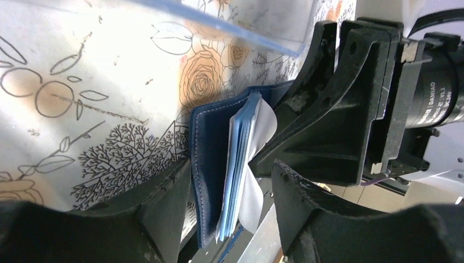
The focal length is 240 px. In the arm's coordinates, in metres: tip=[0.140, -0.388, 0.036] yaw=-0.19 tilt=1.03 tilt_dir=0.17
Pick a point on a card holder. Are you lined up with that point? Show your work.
Card holder: at (210, 117)
Going straight down, the gripper lands at: (208, 154)
Gap right in the picture ≈ 0.007 m
Gap up in the picture ≈ 0.024 m
Picture right, in the arm's axes = (cos(yaw), sin(yaw)) = (cos(-0.19), sin(-0.19)) = (0.982, -0.189)
Picture up, in the arm's axes = (-sin(yaw), cos(yaw)) = (0.189, 0.982)
Move = gap right × picture right + gap up × picture up = 0.007 × (0.982, -0.189) + 0.024 × (0.189, 0.982) = (0.011, 0.022) m
New position = tip + move = (0.140, -0.388) + (0.011, 0.022) = (0.151, -0.366) m
Distance to move = √(0.011² + 0.022²) = 0.025 m
Lined up (within 0.02 m)? 0.025 ≥ 0.02, so no
